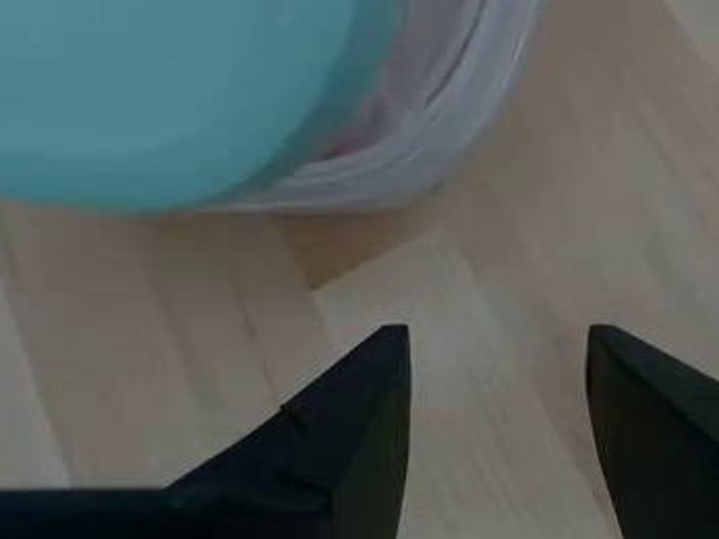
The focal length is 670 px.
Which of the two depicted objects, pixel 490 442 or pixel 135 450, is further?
pixel 135 450

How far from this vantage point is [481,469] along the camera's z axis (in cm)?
17.3

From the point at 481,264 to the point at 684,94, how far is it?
7.4 centimetres

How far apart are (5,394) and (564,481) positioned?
16.2 cm

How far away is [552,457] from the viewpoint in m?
0.169

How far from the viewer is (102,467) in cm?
19.9

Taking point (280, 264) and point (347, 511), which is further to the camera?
point (280, 264)

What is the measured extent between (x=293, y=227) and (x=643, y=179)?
9.9 cm

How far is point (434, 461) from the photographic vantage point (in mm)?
176

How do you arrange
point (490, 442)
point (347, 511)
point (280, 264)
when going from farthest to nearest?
point (280, 264)
point (490, 442)
point (347, 511)

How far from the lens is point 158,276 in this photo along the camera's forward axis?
0.205 meters

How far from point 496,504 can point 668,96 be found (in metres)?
0.120

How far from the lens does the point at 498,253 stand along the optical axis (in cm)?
18.2

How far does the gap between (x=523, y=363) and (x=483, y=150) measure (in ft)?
0.199

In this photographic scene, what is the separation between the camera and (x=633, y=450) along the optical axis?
0.082 meters

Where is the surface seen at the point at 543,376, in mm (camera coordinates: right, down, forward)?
(49, 28, 173)

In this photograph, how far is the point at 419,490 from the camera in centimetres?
17.6

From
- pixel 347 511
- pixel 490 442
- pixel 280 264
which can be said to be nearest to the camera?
pixel 347 511

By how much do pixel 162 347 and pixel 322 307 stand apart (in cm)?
4.8

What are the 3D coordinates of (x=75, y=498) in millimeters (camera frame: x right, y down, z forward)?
(-15, 12, 38)

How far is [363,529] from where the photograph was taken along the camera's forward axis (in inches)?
2.85

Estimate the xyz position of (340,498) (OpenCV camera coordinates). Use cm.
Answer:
(-0.1, 2.0, 6.1)

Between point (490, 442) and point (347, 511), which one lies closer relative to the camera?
point (347, 511)
